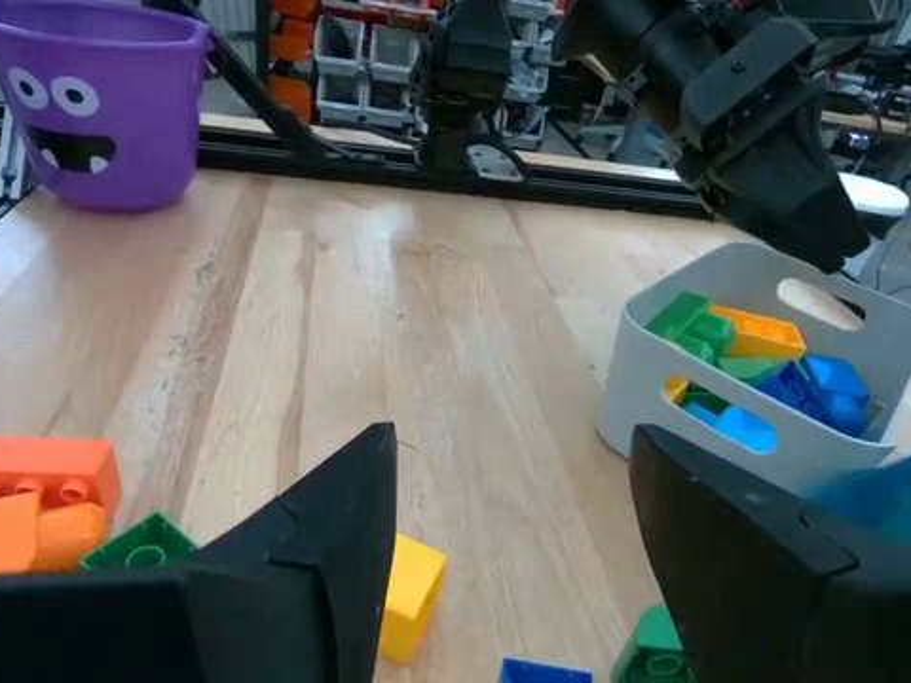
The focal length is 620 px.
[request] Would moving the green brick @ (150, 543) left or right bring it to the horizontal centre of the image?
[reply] Right
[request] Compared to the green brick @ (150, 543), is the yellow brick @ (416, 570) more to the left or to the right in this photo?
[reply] Right
